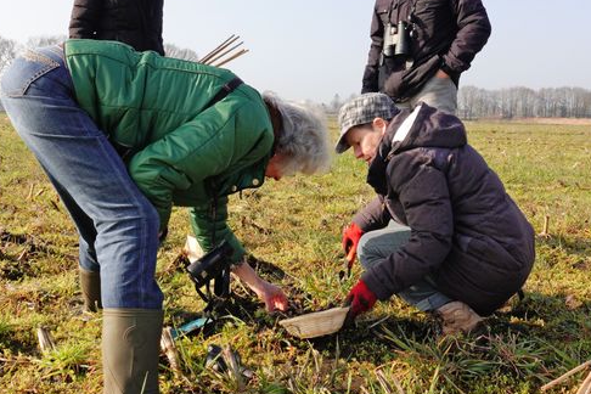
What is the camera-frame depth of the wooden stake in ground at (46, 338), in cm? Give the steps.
Edge pixels: (39, 326), (48, 352)
Physical span parallel to the image plane ≈ 13.8 cm
Apparent span = √((48 − 39)² + (352 − 326)²) = 28 px
Focal length ≈ 570 px
Depth = focal length × physical span ÷ apparent span = 570 × 13.8 ÷ 28 = 280.9 cm
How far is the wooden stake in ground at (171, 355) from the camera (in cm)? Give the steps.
Edge pixels: (163, 328), (179, 377)
Physical span parallel to the image plane ≈ 23.8 cm
Apparent span = √((179 − 163)² + (377 − 328)²) = 52 px
Depth = focal length × physical span ÷ apparent span = 570 × 23.8 ÷ 52 = 260.9 cm
